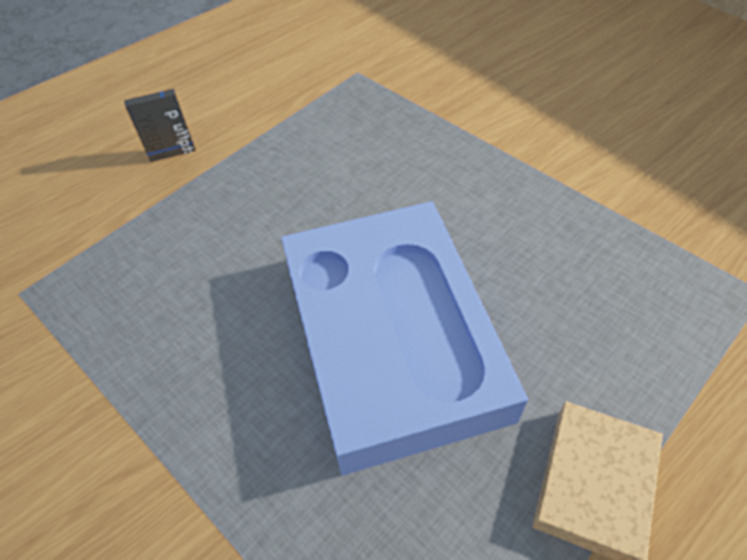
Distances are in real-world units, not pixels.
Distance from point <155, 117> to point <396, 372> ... 331 millimeters
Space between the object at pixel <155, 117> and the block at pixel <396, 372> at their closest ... 178 millimeters
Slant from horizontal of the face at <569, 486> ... 0°
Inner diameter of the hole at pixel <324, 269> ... 37 millimeters
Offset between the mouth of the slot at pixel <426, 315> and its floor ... 9 millimeters
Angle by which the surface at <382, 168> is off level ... 0°
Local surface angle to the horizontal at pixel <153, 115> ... 90°
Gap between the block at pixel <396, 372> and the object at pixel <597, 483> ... 24 millimeters
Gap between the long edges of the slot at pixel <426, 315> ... 49 millimeters
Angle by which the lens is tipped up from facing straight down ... 36°
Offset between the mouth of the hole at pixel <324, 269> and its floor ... 10 millimeters
